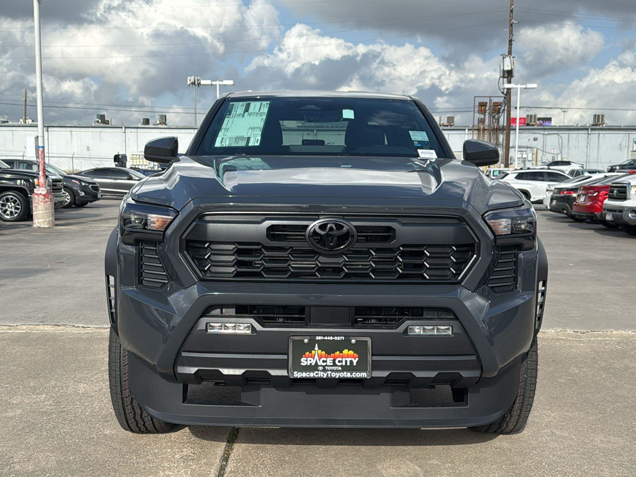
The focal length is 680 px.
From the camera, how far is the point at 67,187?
2172cm

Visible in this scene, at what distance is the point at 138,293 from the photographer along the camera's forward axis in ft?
8.91

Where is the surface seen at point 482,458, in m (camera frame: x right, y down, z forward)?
(0.74, 1.00, 3.12)

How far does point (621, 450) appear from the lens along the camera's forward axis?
10.5 feet

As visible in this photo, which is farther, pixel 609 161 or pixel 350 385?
pixel 609 161

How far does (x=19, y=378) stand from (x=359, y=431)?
2.16 m

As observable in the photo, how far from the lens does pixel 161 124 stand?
187ft

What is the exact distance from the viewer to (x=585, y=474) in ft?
9.75

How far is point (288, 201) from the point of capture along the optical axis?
269 centimetres

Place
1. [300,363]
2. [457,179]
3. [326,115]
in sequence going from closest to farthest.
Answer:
1. [300,363]
2. [457,179]
3. [326,115]

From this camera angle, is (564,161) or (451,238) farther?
(564,161)

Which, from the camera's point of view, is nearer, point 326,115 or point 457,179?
point 457,179

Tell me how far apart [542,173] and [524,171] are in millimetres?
635

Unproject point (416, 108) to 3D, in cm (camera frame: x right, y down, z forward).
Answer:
(65, -86, 454)

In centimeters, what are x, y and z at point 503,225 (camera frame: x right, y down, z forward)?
(75, -5, 277)

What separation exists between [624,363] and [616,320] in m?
1.44

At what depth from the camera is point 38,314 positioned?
598 centimetres

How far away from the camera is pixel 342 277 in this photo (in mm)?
2691

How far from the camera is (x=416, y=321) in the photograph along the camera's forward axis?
2.60 meters

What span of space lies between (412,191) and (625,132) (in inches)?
2115

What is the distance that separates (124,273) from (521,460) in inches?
76.4

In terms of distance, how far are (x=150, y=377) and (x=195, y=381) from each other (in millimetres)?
248

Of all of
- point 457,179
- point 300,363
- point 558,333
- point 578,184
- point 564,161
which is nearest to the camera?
point 300,363
